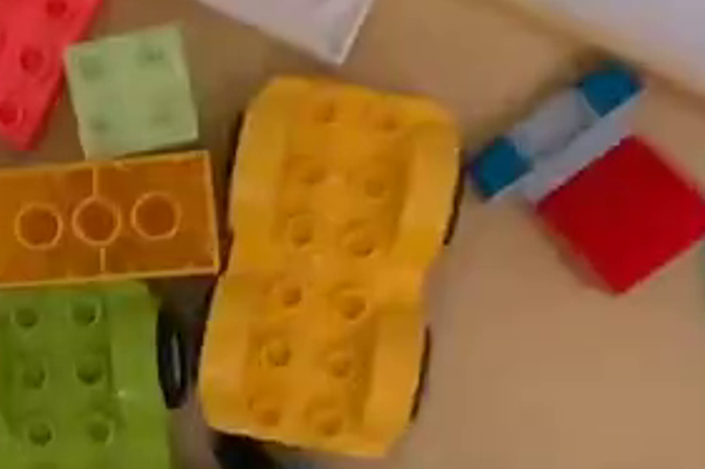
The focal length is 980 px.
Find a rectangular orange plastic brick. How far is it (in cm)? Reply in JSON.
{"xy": [101, 219], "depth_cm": 26.4}
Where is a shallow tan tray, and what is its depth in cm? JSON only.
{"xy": [598, 397], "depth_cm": 27.3}
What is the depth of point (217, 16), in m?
0.274
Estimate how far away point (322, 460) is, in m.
0.282
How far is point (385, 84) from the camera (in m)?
0.272
